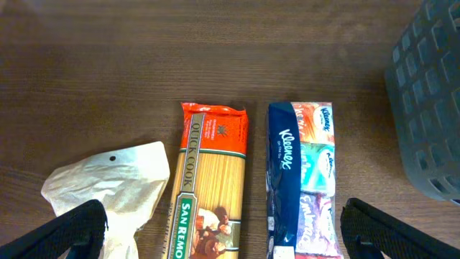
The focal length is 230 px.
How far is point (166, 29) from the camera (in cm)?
40.6
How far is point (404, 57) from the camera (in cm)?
28.2
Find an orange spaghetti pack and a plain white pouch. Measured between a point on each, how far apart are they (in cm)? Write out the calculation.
Orange spaghetti pack: at (202, 237), depth: about 25.0 cm
Plain white pouch: at (120, 177), depth: about 28.9 cm
Offset in the image plane: about 12.0 cm
Depth offset = 28.9 - 25.0 = 3.9 cm
Distance = sqrt(offset in the image plane^2 + depth offset^2) = sqrt(12.0^2 + 3.9^2) = 12.6 cm
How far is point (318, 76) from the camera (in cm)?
35.1
